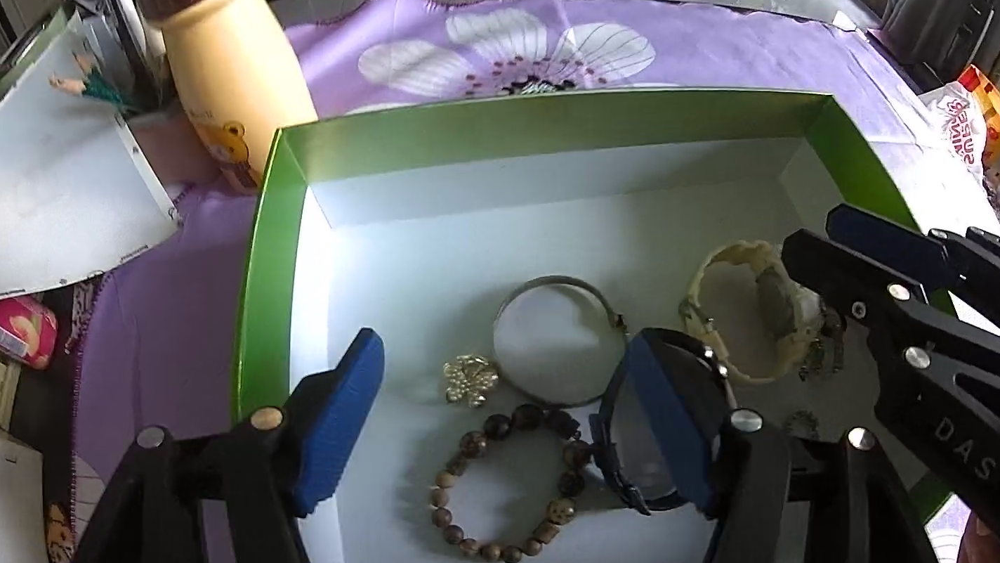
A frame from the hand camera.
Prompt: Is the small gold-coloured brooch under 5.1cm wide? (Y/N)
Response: Y

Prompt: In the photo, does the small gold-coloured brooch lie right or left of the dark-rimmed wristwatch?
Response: left

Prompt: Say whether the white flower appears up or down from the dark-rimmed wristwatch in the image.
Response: up

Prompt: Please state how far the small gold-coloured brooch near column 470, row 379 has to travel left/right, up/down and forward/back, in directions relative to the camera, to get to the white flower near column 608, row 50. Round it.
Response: right: 9cm; up: 19cm; forward: 15cm

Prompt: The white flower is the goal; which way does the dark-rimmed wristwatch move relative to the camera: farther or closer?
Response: farther

